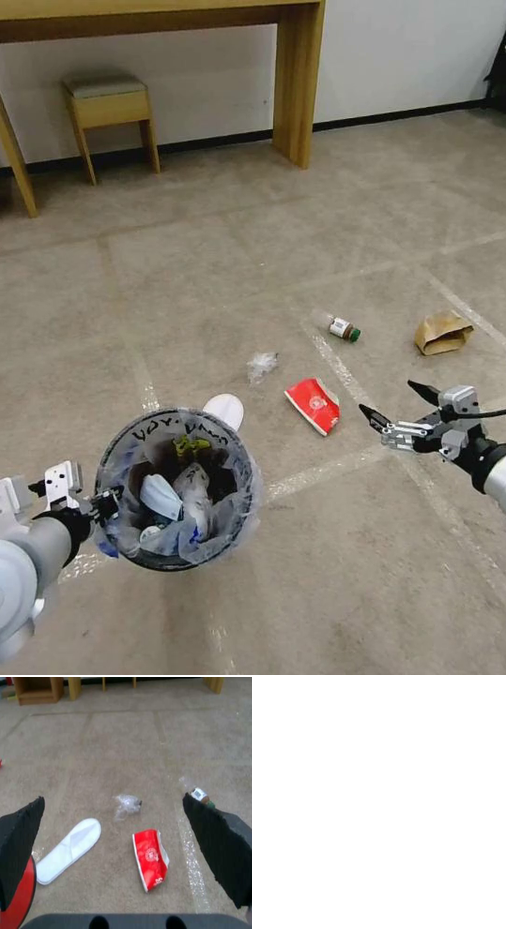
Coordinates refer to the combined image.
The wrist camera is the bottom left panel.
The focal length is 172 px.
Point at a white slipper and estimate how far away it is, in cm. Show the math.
Location: (69, 848)
Edge pixels: (59, 842), (76, 860)
Apparent size = √((76 - 59)² + (860 - 842)²) = 25 px
Actual size ≈ 9.1 cm
Depth = focal length × actual size / apparent size = 172 × 9.1 / 25 = 62.6 cm
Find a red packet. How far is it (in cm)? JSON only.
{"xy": [149, 859], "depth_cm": 54.9}
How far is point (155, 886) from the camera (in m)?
0.509
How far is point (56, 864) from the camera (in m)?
0.591
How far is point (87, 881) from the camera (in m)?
0.553
